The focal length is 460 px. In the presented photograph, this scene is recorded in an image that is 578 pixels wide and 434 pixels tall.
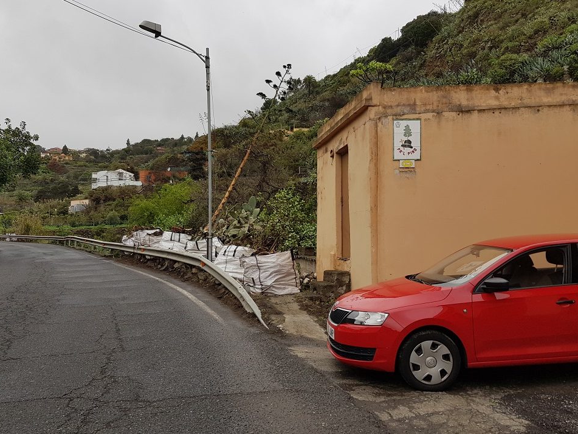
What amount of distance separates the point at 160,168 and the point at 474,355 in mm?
74397

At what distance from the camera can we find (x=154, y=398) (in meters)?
4.20

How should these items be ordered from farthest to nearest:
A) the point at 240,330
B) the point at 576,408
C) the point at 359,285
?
the point at 359,285 > the point at 240,330 > the point at 576,408

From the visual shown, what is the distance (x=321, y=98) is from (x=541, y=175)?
41.3 metres

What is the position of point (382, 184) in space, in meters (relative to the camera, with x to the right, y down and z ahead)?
(1.59, -0.56, 7.72)

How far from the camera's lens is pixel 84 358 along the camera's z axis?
5.47m

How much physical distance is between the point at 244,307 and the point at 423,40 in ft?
151

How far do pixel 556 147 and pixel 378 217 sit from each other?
3.21 metres

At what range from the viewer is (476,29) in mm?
33746

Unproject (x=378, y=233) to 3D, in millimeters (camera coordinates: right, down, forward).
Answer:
(1511, 277, 7706)

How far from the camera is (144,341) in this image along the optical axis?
620cm

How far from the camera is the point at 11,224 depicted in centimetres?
4810

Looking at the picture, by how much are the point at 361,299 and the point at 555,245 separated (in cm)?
219

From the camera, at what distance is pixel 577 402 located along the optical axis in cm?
414

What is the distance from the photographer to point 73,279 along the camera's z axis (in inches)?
497

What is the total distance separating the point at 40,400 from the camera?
13.6 ft

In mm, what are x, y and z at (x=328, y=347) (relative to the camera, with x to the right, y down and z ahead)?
(457, 1512, 5270)

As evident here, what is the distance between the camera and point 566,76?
1280 cm

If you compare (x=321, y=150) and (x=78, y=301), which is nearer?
(x=78, y=301)

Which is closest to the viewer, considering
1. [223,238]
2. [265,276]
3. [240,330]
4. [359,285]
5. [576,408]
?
[576,408]

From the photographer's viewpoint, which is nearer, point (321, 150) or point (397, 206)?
point (397, 206)

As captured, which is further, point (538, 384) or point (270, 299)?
point (270, 299)

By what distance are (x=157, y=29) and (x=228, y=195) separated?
7.61 m
